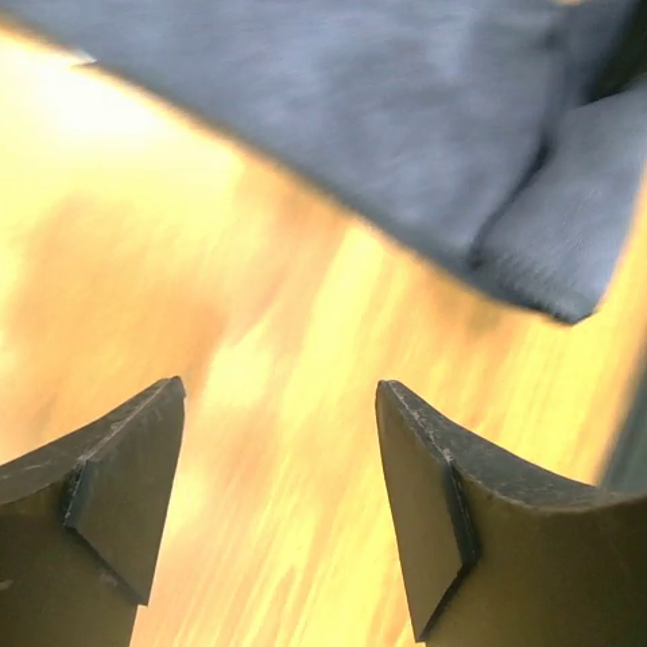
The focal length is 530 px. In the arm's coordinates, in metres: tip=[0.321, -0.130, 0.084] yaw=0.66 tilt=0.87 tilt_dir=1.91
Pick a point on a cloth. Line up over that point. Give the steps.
Cloth: at (441, 115)
Going straight down, the gripper lands at: (223, 356)
Offset right in the image: about 0.101 m
Offset up in the image: about 0.107 m
Image right, in the arm's axes = (cos(yaw), sin(yaw)) = (cos(0.66), sin(0.66)) = (0.790, 0.613)
Image up, in the arm's axes = (-sin(yaw), cos(yaw)) = (-0.613, 0.790)
Move = offset right * image right + offset up * image up = 0.101 * (0.790, 0.613) + 0.107 * (-0.613, 0.790) = (0.014, 0.146) m
Goal = tip + move = (0.321, -0.130) + (0.014, 0.146) = (0.335, 0.016) m
Distance to move = sqrt(0.014^2 + 0.146^2) = 0.147 m
Lined up to begin with (within 0.02 m)? 0.147 >= 0.02, so no
